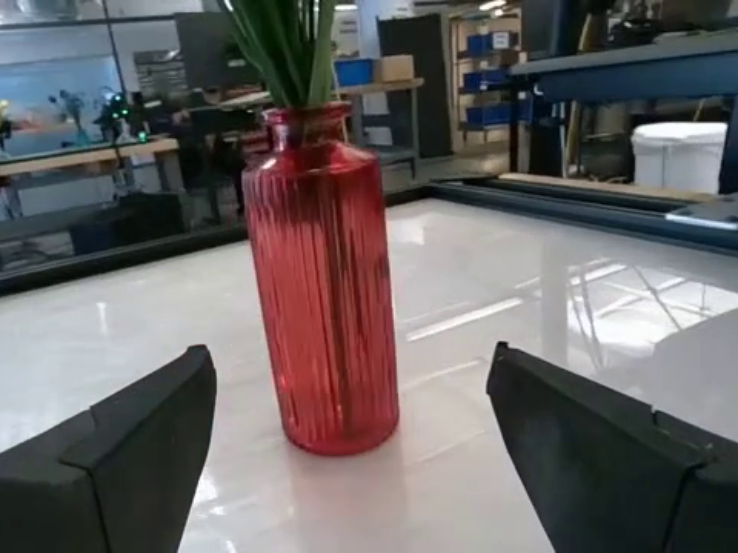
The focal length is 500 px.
The gripper's remaining advance to be level with the red vase is 2.7 inches.
